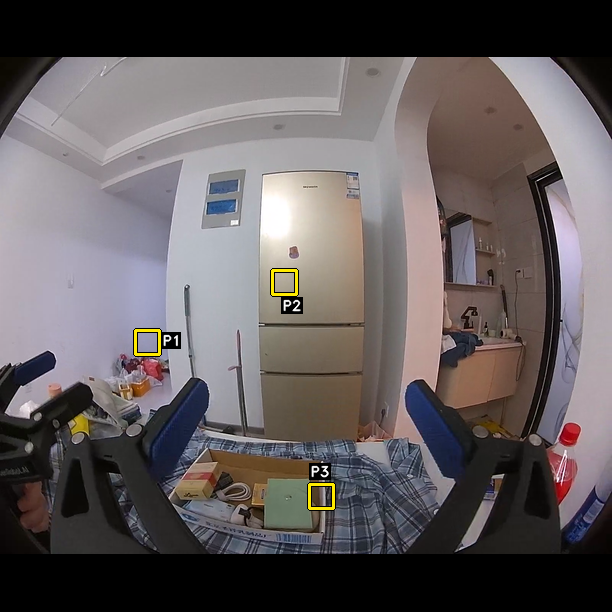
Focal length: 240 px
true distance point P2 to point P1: 285.4 centimetres
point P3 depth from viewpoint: 30.9 centimetres
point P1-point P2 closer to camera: Point P2
